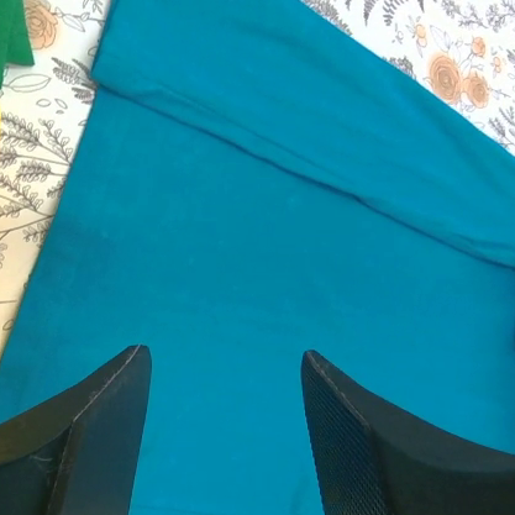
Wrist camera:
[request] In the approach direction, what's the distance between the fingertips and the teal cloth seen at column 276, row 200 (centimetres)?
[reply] 16.4cm
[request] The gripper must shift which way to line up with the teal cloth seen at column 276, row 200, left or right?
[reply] right
